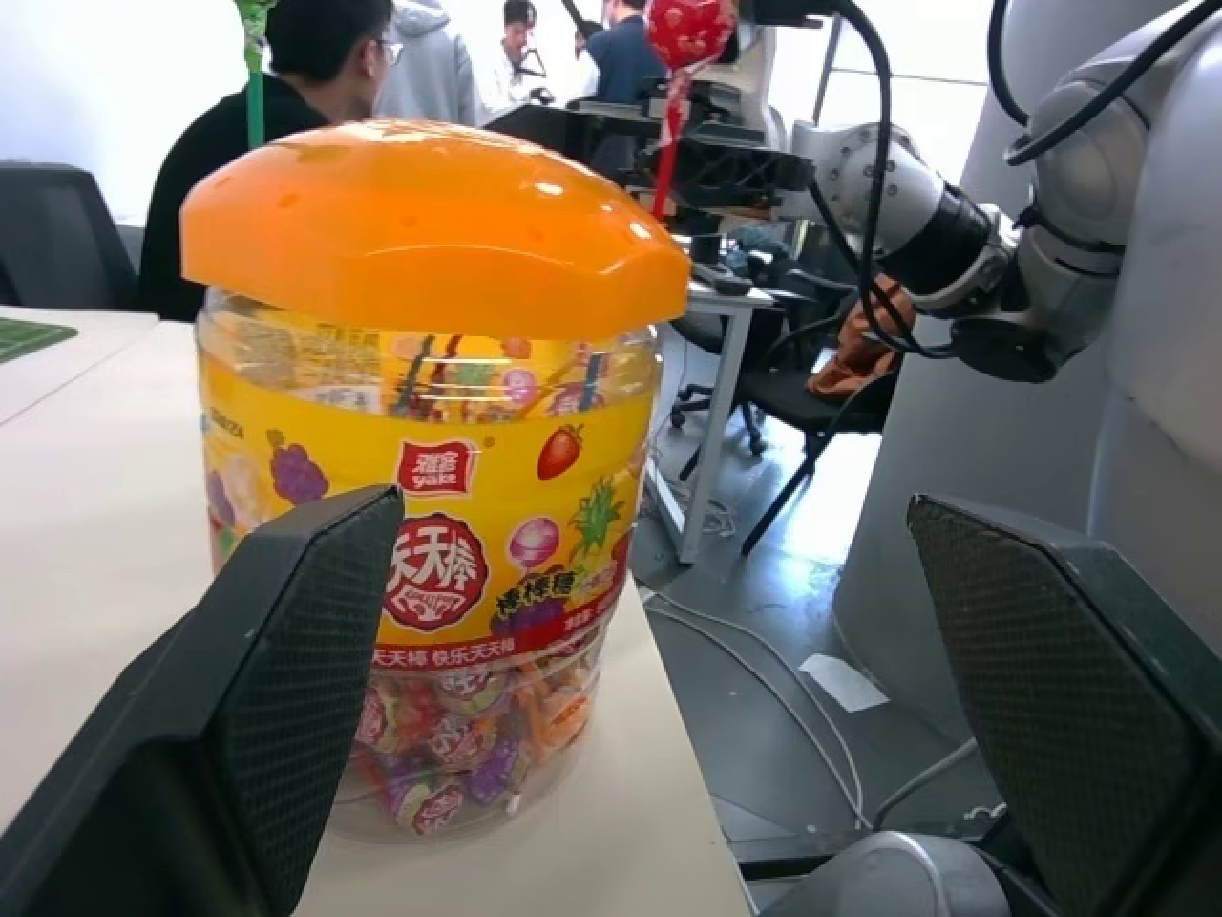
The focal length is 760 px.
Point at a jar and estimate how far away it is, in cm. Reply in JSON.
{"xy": [434, 300], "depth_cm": 16.0}
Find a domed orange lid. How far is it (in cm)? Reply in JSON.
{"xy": [375, 224], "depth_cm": 16.0}
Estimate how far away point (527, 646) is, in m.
0.20
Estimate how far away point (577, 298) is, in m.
0.17
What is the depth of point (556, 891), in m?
0.23
